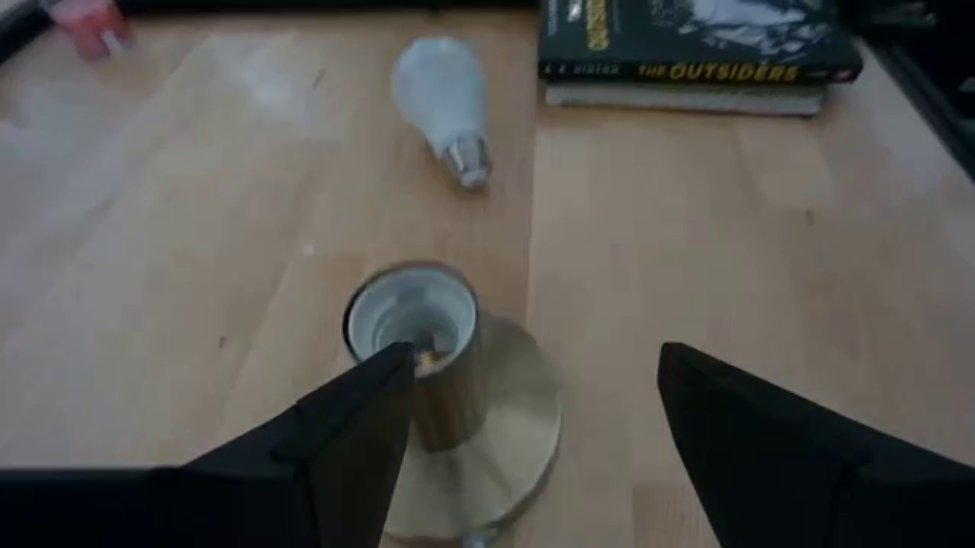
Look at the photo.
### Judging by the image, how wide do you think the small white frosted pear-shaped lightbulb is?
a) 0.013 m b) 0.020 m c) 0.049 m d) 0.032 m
c) 0.049 m

